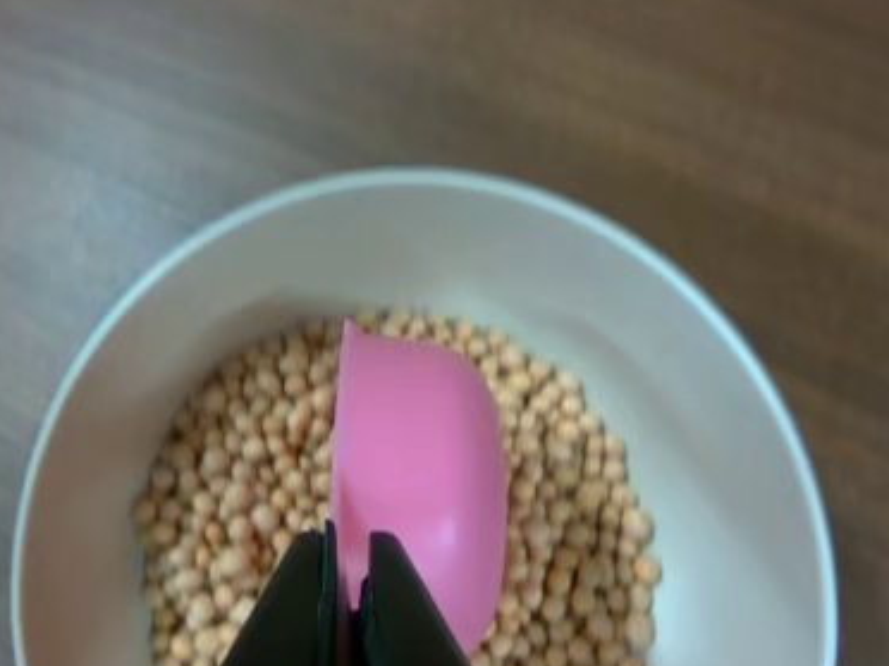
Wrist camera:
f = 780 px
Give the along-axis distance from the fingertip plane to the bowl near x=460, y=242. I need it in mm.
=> 115
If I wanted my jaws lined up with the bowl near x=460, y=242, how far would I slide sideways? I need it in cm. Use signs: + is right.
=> +2.8
